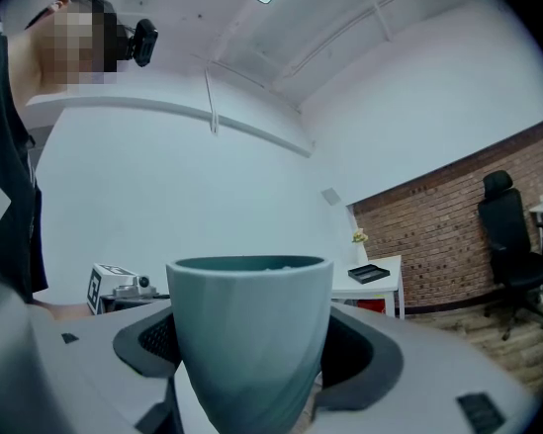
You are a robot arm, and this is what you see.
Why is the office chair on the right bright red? The office chair on the right is black, not red.
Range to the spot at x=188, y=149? Approximately 762 millimeters
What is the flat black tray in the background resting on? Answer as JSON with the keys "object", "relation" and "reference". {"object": "black tray", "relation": "on", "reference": "white table"}
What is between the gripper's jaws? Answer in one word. Cup
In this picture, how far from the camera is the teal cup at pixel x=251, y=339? Approximately 57 millimeters
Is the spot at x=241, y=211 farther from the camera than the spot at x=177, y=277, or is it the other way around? The spot at x=241, y=211
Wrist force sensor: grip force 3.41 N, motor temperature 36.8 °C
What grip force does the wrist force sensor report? 3.41 N
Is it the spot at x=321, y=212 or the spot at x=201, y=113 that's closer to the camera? The spot at x=201, y=113
